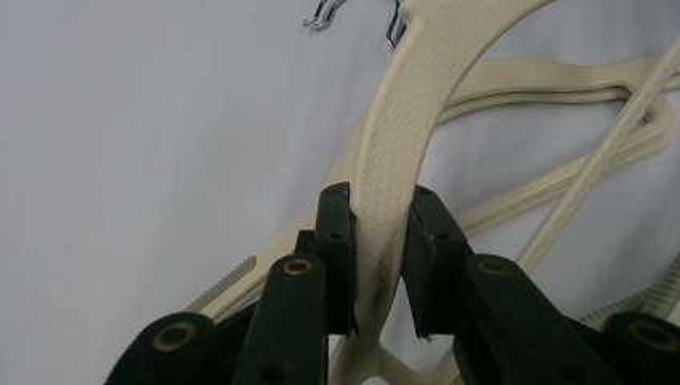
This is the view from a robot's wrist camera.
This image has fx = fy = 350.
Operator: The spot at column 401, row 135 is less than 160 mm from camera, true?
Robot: yes
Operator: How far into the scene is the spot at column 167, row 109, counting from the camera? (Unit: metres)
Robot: 0.206 m
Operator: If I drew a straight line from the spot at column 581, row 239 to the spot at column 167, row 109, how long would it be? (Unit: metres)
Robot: 0.220 m
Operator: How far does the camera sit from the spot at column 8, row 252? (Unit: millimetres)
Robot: 202 mm
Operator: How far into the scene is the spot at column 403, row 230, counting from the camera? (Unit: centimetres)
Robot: 8.7 cm
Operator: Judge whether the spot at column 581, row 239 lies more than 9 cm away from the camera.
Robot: yes
